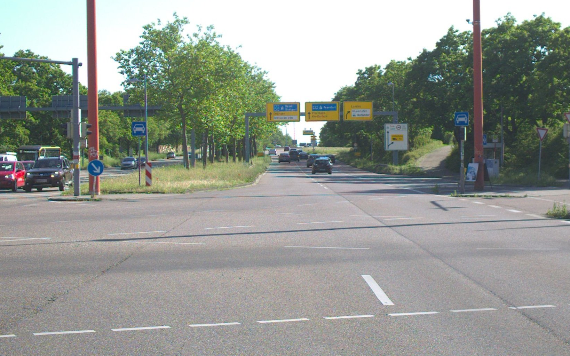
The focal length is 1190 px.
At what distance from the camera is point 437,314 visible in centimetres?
1197

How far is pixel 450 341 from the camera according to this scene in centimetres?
1027

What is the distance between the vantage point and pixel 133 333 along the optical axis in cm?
1068

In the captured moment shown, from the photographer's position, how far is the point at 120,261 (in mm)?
17559

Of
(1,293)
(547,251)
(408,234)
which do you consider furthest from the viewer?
(408,234)

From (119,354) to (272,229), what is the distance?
1571 cm

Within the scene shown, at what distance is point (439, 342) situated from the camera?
1031 centimetres

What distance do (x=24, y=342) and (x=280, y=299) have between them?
3535 millimetres

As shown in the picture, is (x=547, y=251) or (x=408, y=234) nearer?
(x=547, y=251)

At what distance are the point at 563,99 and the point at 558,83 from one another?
1664 mm

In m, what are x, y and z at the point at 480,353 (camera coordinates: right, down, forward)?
(1.60, 1.42, 9.79)

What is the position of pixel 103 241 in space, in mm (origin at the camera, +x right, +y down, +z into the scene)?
(-3231, 1127, 21161)

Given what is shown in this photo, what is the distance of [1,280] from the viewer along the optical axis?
14879 millimetres

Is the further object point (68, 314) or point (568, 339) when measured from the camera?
point (68, 314)

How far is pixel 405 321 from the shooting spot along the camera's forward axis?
1154cm

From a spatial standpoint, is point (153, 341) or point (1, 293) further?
point (1, 293)

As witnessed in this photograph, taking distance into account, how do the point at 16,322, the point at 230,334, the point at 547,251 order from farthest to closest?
the point at 547,251
the point at 16,322
the point at 230,334

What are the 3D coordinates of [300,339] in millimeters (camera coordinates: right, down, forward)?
(131, 1394, 10373)

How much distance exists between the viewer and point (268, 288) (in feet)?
46.4

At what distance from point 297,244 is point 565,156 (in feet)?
192

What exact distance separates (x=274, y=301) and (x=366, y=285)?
1870 millimetres

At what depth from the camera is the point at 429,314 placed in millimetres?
12028

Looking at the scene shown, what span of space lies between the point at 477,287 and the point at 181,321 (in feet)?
14.5
